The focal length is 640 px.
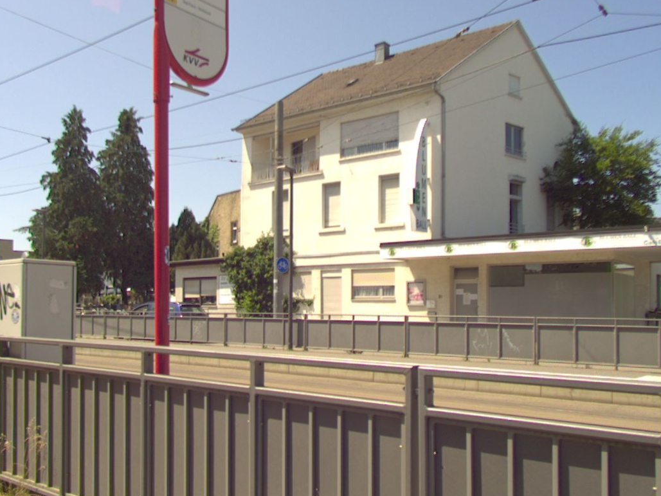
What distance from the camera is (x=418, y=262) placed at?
26902 mm

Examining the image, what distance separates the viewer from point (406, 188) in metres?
27.4

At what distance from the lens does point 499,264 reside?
25057 millimetres

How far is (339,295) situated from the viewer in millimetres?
29021

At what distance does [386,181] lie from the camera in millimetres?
28181

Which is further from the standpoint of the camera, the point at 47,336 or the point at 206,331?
the point at 206,331

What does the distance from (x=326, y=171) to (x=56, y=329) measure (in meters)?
26.3

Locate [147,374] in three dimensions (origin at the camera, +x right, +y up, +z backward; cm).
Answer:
(-387, -258, -1316)

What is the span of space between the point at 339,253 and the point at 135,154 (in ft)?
89.9

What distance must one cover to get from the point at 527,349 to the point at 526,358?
0.17 m

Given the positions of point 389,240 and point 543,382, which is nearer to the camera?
point 543,382

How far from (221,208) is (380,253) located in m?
40.8

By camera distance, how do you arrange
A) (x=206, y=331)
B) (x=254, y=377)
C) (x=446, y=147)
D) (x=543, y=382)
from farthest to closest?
1. (x=446, y=147)
2. (x=206, y=331)
3. (x=254, y=377)
4. (x=543, y=382)

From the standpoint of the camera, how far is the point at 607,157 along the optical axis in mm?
30998

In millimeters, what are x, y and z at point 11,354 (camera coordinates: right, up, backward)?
(-1931, -619, -3677)

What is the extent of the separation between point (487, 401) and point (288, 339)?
7397mm

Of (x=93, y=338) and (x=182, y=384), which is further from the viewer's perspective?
(x=182, y=384)

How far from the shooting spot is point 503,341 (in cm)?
1344

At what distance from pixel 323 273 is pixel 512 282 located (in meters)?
8.58

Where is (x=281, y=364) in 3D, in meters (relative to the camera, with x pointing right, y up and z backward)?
(-1.01, -2.34, -13.14)

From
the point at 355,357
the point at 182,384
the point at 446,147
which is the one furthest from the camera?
the point at 446,147

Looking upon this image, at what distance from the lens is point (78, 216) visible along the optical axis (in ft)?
152

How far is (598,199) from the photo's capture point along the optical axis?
32.5 metres
